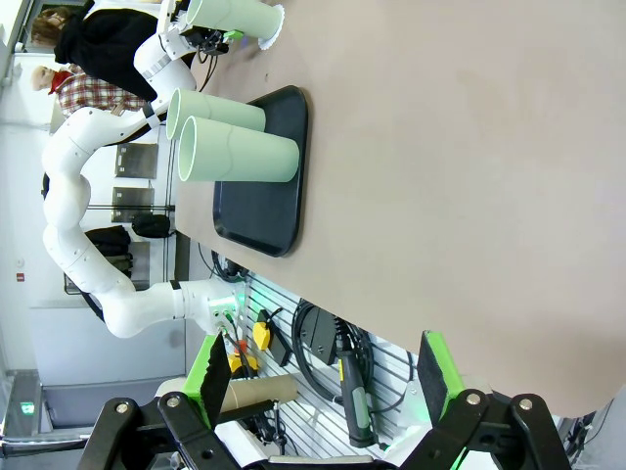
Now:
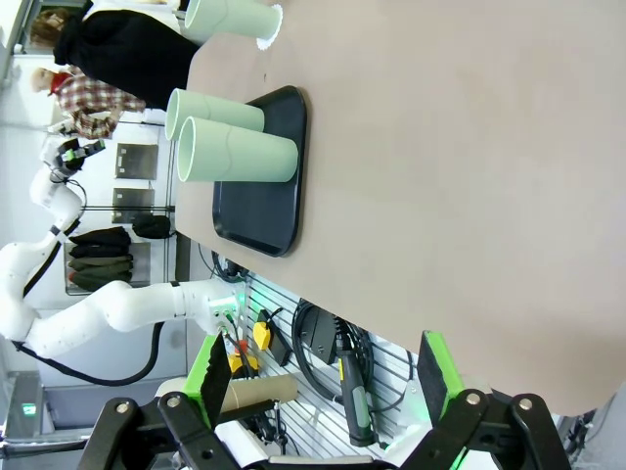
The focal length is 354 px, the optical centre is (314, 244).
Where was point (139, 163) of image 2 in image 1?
[139, 161]
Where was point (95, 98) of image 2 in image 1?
[95, 97]
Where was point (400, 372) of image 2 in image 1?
[400, 373]
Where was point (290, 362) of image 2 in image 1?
[290, 363]
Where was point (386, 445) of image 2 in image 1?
[386, 445]
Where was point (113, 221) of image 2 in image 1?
[113, 220]
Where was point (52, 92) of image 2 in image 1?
[52, 91]
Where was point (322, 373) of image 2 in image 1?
[322, 374]
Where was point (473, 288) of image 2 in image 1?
[475, 289]
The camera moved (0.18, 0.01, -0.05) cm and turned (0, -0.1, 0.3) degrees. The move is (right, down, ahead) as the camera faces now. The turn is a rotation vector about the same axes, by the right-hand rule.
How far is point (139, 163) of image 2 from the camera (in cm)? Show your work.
Match in image 1: (139, 161)
Lens distortion: too large to triangulate
Estimated depth ≈ 380.6 cm
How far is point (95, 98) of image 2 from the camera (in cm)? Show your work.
Match in image 1: (95, 97)
Lens distortion: too large to triangulate
Estimated depth ≈ 180.4 cm
